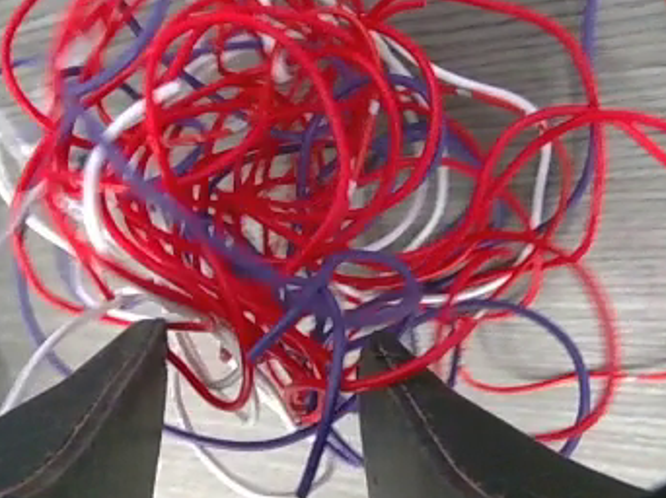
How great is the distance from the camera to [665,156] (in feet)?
0.514

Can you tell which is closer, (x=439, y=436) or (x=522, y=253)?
(x=439, y=436)

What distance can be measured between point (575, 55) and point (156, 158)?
8.6 centimetres

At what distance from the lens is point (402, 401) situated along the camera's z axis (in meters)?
0.109

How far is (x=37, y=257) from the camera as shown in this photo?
0.240 meters

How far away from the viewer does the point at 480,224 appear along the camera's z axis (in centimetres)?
16.0

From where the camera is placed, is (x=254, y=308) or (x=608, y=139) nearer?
(x=254, y=308)

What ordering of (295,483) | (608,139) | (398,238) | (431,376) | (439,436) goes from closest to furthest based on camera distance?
(439,436) → (431,376) → (608,139) → (398,238) → (295,483)

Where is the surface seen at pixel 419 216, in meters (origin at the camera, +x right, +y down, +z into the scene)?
(0.020, -0.007, 0.178)

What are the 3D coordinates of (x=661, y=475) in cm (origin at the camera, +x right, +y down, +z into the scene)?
(7.9, 5.5, 19.0)

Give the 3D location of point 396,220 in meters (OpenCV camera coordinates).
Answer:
(0.014, -0.007, 0.179)

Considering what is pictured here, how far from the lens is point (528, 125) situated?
0.162 m

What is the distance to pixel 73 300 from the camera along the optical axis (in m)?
0.242

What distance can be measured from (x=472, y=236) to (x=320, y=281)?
45mm

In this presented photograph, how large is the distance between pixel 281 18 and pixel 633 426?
129 millimetres

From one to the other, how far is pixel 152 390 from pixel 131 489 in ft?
0.075

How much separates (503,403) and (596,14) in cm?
9.8

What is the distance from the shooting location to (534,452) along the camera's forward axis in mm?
90

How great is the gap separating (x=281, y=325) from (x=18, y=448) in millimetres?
51

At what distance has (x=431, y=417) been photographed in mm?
100

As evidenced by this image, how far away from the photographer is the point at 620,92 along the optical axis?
15.6 centimetres

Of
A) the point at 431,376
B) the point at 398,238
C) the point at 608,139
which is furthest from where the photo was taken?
the point at 398,238

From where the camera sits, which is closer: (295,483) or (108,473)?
(108,473)
